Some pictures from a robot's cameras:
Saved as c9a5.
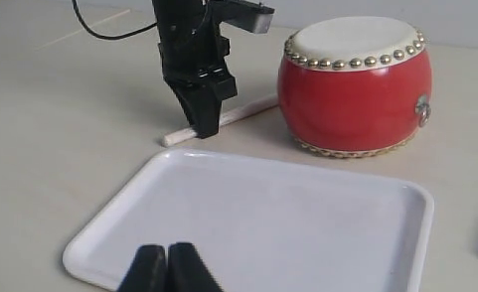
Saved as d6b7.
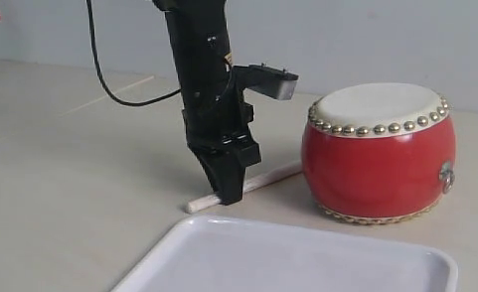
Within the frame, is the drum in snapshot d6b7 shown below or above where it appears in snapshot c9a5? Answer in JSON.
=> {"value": "below"}
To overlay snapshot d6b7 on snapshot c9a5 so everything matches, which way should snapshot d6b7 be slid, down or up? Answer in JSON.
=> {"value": "up"}
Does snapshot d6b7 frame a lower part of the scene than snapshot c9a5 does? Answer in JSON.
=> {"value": "no"}
